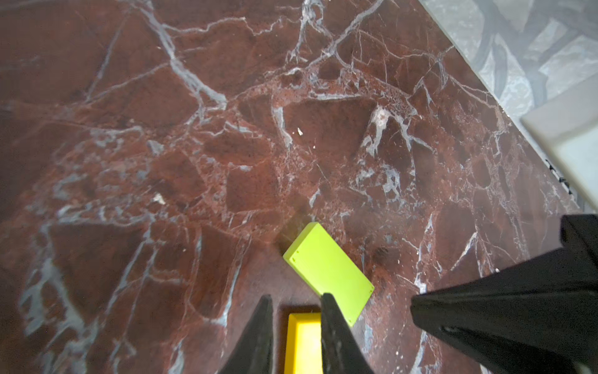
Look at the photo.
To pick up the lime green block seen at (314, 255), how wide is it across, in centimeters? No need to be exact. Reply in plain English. To fit around the lime green block seen at (314, 255), the fingers should spread 3 centimeters.
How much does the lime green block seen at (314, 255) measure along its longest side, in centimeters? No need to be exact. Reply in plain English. The maximum extent of the lime green block seen at (314, 255) is roughly 6 centimeters.
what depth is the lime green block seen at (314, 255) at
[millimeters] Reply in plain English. Along the camera's viewing axis, the lime green block seen at (314, 255) is 135 millimeters out.
